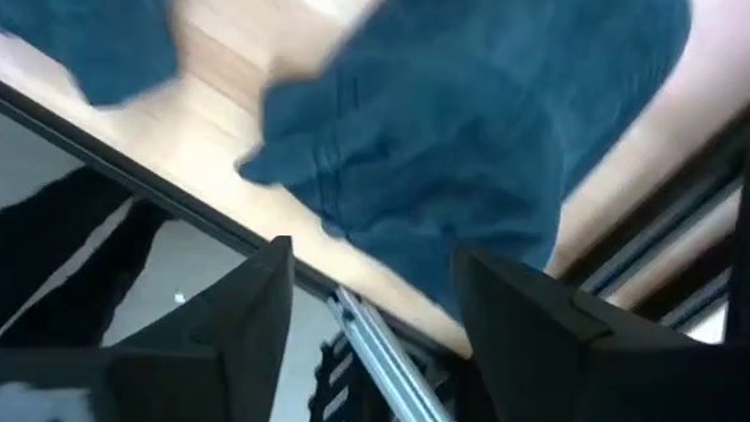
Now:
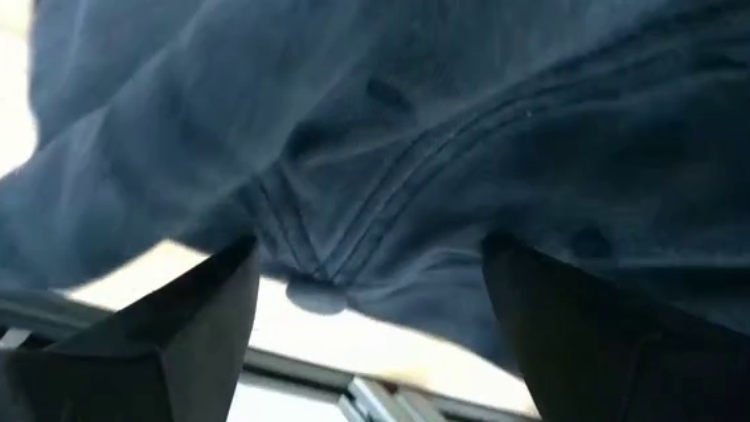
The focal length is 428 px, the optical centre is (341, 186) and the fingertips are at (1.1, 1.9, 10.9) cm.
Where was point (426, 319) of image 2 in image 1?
[382, 253]
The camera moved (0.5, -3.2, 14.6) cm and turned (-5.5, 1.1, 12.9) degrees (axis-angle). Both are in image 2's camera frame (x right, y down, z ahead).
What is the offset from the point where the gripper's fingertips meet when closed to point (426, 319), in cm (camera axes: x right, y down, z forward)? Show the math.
Same point in image 1: (382, 253)
Lens distortion: small
With the camera's turn undone = (382, 253) rotated by (5.5, -1.1, -12.9) degrees = (383, 202)
Parallax in y = 202 - 319 = -117 px
Pixels from centre = 202 - 186 = 16 px
Depth = (focal length · move down - pixels from centre · move ahead) / parallax = (428 · (-3.2) - 16 · 14.6) / (-117) = (-1369.6 - 233.6) / (-117) = -1603.2 / (-117) = 13.7 cm
Right of the camera = (x - centre x) · depth / focal length = (426 - 341) · 13.7 / 428 = 2.7 cm
Down from the camera = (y - centre y) · depth / focal length = (319 - 186) · 13.7 / 428 = 4.3 cm
Offset = (right, down, depth) - fingertips = (2.7, 4.3, 13.7) - (1.1, 1.9, 10.9) = (1.6, 2.4, 2.8) cm
Is that point where the fingertips would close? no
